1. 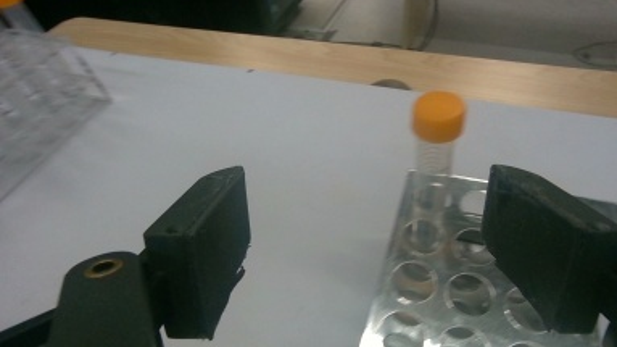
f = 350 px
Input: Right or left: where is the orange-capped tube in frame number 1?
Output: Right.
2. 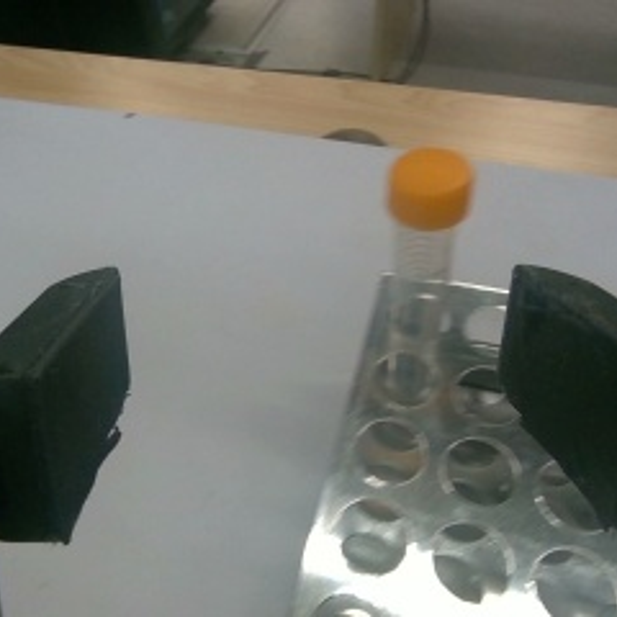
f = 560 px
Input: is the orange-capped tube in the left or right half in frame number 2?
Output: Right.
